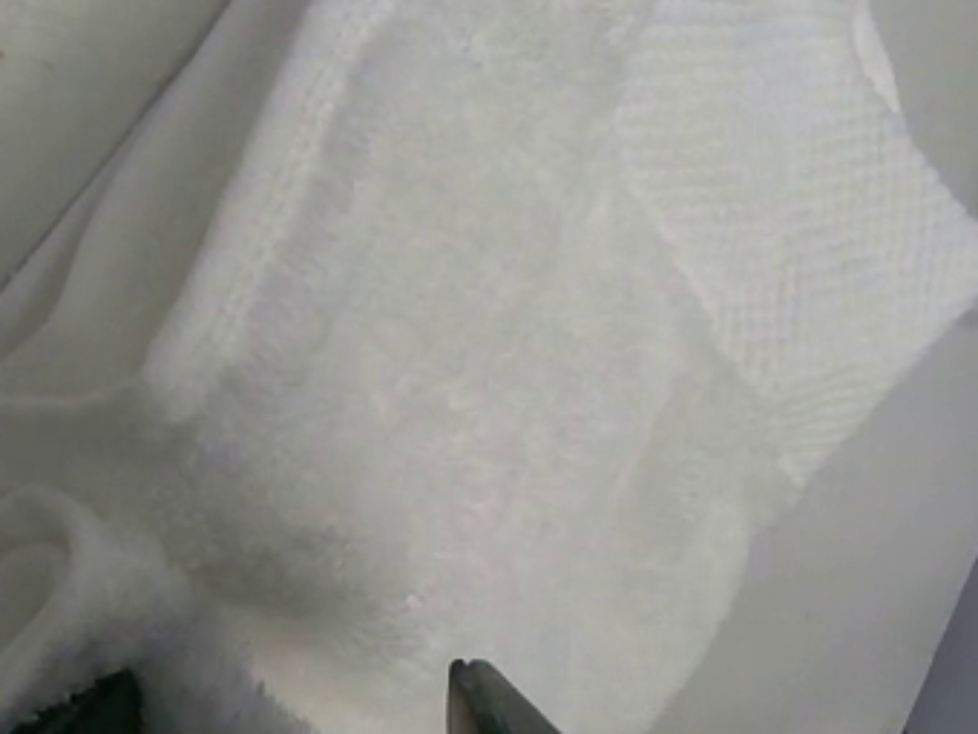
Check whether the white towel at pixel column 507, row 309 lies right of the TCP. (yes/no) yes
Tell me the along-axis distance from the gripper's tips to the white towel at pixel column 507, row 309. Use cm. 7.1
